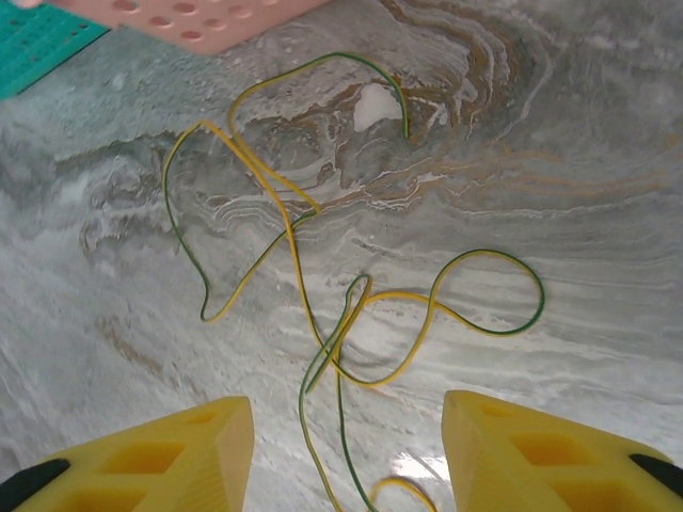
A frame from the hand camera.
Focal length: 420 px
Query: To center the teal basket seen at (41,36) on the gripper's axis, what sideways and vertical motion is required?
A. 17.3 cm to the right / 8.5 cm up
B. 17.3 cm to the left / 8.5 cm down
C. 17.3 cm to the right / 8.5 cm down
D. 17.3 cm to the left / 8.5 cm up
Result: D. 17.3 cm to the left / 8.5 cm up
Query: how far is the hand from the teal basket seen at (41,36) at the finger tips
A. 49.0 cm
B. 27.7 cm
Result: B. 27.7 cm
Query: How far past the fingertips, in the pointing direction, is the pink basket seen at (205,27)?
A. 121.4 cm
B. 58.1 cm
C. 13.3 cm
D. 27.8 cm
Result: C. 13.3 cm
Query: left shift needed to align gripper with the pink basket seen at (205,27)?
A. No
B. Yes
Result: B. Yes
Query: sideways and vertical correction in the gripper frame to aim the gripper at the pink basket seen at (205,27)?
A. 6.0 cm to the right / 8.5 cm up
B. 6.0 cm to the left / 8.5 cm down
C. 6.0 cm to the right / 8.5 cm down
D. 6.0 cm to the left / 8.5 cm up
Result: D. 6.0 cm to the left / 8.5 cm up
